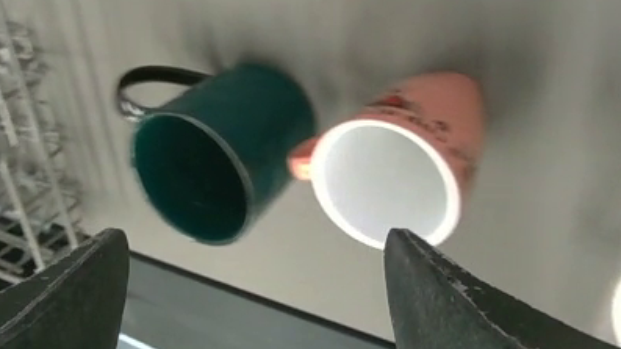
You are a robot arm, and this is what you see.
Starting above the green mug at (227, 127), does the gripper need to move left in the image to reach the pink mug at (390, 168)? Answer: no
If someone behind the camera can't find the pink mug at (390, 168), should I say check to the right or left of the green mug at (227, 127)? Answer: right
